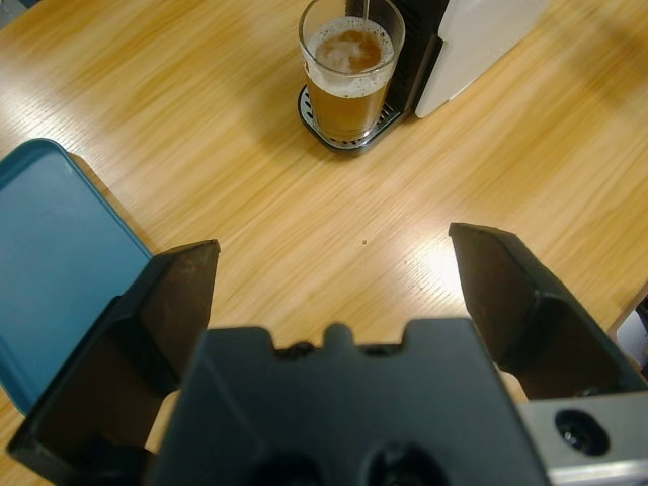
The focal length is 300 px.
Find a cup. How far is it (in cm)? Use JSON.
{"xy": [349, 51], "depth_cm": 21.8}
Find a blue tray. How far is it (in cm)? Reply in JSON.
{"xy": [71, 255], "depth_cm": 28.3}
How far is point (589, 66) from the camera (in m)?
0.329
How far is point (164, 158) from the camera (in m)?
0.301
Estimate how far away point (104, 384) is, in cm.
6.6
